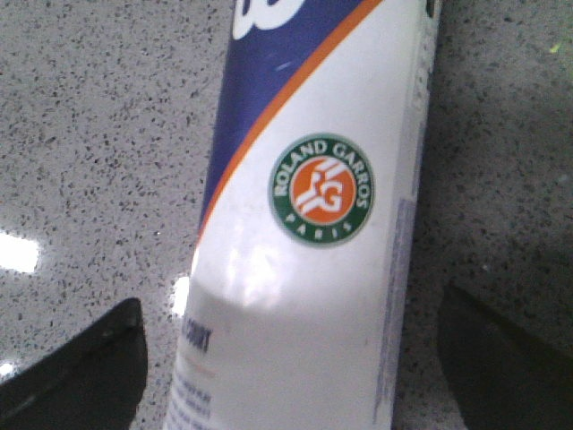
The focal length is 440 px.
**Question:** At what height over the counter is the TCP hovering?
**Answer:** The tips are 5.6 centimeters up.

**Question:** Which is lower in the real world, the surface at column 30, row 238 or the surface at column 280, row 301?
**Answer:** The surface at column 30, row 238 is lower.

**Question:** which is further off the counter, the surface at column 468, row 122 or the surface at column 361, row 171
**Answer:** It's the surface at column 361, row 171.

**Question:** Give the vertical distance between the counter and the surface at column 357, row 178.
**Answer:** It's 7.0 centimeters up.

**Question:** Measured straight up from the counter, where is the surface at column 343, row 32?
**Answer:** It's 7.4 centimeters up.

